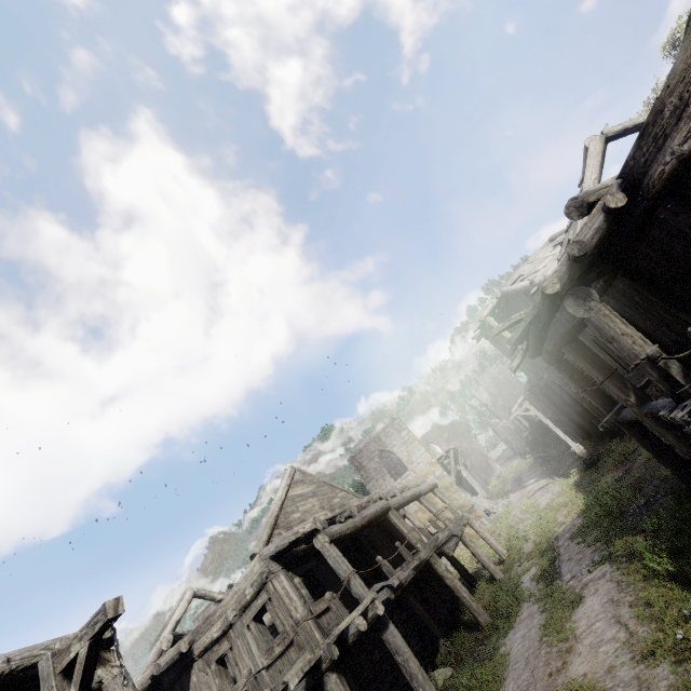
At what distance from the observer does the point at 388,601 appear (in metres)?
9.27

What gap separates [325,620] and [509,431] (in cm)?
4539

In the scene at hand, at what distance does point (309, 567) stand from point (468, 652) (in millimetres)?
5556

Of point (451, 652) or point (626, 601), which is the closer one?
point (626, 601)

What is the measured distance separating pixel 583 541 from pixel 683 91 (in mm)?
11373

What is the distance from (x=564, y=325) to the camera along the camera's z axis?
6.84 meters

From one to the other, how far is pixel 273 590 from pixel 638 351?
1136 centimetres

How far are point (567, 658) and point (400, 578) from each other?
4202 mm

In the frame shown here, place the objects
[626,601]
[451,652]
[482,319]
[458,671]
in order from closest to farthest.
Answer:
[626,601] < [458,671] < [451,652] < [482,319]

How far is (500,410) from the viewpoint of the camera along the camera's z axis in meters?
50.1

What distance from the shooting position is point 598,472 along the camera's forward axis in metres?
17.1

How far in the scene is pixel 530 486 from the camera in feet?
89.5

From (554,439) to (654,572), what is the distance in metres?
34.7

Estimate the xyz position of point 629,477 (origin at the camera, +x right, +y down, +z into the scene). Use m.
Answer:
(10.79, 5.02, 13.11)

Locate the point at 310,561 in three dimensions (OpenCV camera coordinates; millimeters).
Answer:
(-1224, 7548, 12047)

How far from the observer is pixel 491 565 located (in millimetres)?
15422

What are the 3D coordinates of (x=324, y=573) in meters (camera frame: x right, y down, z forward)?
(-0.74, 7.99, 12.09)

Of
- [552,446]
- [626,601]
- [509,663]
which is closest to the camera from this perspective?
[626,601]

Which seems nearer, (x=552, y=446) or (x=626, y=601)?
(x=626, y=601)

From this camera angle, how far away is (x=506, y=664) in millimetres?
7484

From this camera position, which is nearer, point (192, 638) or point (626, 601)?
point (626, 601)

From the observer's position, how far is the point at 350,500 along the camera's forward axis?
17266mm

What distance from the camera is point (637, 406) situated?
7.16 m
